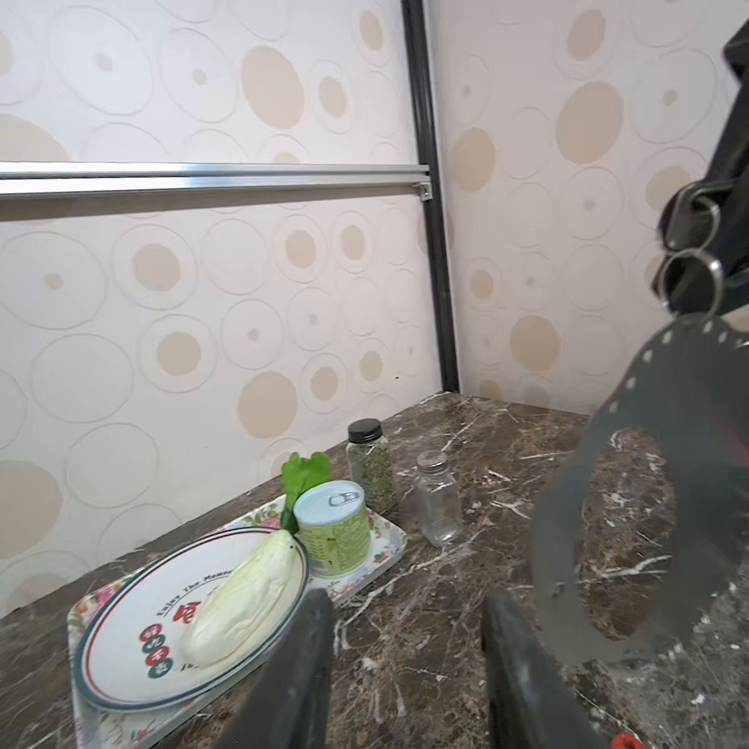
width of the green can? Roughly is fine.
0.07 m
Distance of the white plate at [132, 672] relative to the green can at [332, 513]? Roughly is fine.
0.20 m
How far away from the viewer does the green can sit? Roughly is fine.
0.43 m
